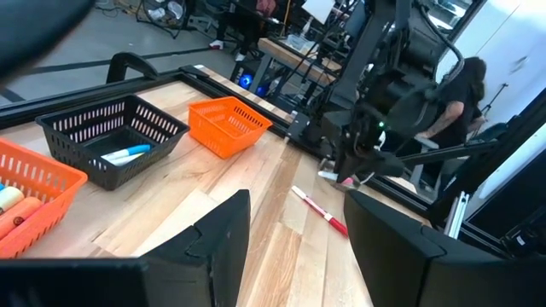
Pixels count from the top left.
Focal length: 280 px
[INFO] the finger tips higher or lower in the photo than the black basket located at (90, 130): lower
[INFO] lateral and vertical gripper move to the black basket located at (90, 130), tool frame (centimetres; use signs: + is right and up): -26.4, -4.0
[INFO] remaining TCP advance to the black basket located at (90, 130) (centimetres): 26.7
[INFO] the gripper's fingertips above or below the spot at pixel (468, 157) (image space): below
